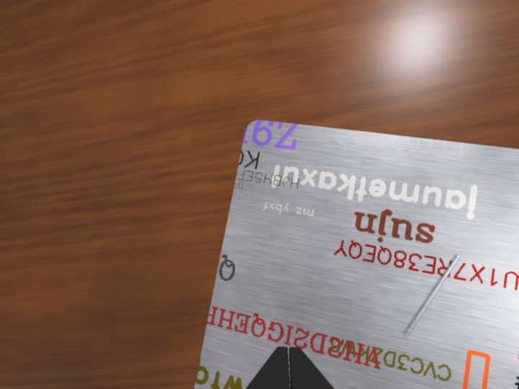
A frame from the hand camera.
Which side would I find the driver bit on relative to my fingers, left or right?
right
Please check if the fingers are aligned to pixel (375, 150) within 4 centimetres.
no
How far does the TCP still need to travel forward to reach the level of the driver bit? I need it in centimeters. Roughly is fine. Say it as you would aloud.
fourteen centimetres
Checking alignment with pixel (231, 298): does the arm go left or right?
left
